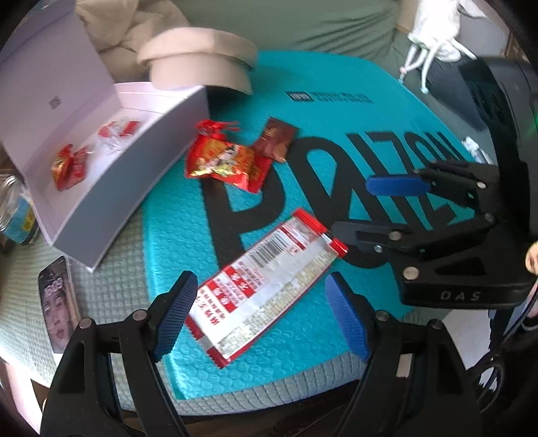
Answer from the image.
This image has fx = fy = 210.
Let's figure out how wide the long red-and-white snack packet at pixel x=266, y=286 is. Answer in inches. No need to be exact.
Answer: 2 in
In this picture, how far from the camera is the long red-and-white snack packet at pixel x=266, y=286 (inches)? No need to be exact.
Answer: 6 in
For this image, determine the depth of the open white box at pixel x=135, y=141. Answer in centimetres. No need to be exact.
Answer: 15 cm
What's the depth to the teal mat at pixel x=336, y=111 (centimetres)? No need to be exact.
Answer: 28 cm
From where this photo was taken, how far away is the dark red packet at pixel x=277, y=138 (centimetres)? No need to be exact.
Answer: 22 cm
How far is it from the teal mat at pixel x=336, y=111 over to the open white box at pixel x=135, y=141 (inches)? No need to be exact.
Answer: 11 in
